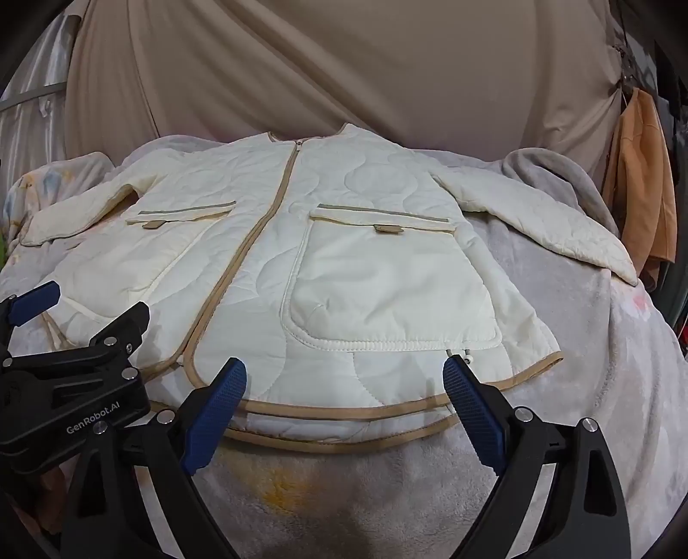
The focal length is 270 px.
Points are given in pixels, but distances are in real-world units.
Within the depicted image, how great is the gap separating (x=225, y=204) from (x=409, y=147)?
46.9 cm

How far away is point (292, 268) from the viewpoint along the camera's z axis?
0.677 ft

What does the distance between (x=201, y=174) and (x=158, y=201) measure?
0.311ft

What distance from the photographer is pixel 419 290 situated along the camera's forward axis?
0.185 metres

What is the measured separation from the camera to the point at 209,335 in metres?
0.144

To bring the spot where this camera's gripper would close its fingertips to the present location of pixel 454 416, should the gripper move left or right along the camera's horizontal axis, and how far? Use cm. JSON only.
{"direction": "right", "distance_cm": 5.9}

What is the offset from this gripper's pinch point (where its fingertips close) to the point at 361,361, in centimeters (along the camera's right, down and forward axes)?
(0.7, 0.3, 1.2)

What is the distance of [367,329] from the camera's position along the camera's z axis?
15.6 cm

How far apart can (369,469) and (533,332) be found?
14.4 cm

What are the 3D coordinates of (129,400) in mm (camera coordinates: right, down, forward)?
(-81, 41, 69)

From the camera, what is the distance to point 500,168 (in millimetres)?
505

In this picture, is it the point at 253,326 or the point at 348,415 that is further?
the point at 253,326

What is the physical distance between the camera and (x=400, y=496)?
0.100 m

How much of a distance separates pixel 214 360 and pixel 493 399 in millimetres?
134

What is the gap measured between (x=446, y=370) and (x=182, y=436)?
106 mm

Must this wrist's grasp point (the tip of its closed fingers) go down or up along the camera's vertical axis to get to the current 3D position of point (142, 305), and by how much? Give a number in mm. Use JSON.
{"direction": "up", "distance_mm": 27}

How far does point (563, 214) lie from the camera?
1.296ft

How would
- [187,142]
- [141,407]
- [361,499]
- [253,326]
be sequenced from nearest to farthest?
1. [141,407]
2. [361,499]
3. [253,326]
4. [187,142]

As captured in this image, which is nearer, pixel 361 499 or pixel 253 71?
pixel 361 499

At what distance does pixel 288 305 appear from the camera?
0.560 feet

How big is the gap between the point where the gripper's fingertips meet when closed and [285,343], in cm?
4.0

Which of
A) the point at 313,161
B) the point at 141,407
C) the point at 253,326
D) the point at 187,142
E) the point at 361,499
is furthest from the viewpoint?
the point at 187,142

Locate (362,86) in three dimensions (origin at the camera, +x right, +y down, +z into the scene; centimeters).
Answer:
(3.5, -43.6, 45.8)

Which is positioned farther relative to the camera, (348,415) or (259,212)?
(259,212)

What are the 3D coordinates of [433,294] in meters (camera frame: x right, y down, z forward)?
(0.061, 0.004, 0.184)

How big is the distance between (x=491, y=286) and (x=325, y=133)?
21.05 inches

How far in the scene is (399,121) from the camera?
0.524 m
